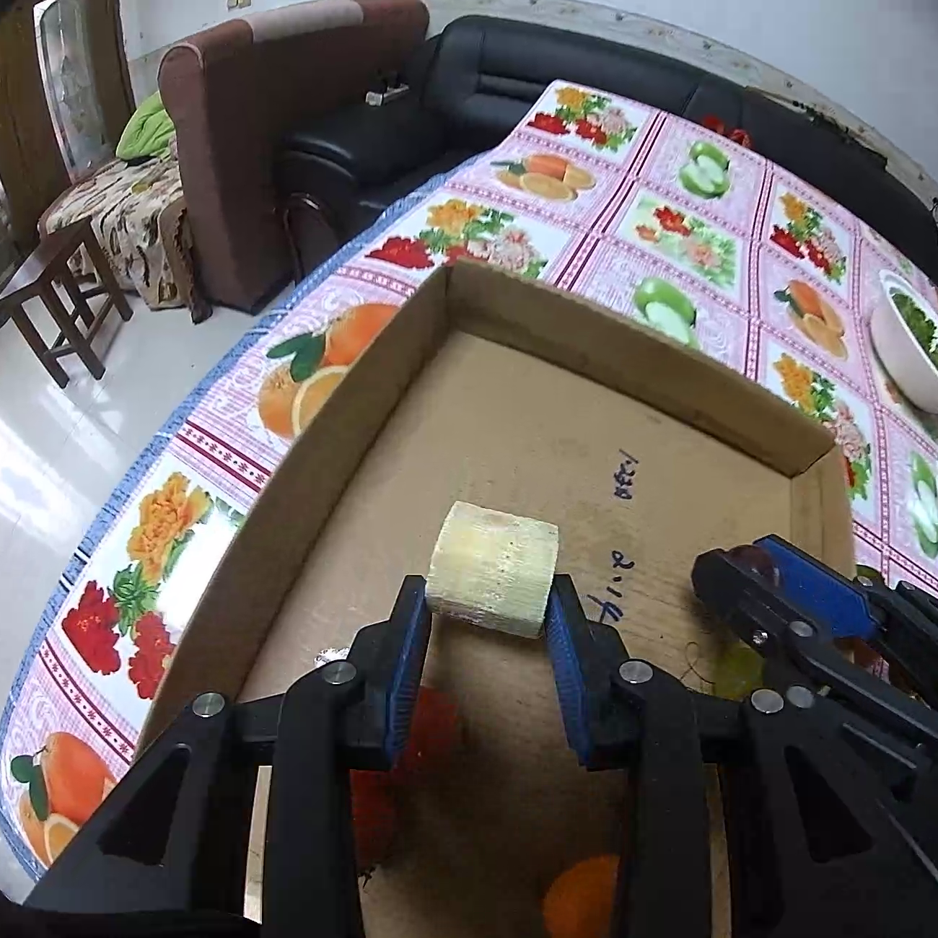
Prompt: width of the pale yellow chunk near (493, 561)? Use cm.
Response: ~3.0cm

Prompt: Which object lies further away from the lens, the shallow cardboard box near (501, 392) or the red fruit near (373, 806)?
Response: The shallow cardboard box

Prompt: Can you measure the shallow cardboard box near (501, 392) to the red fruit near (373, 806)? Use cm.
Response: ~16.1cm

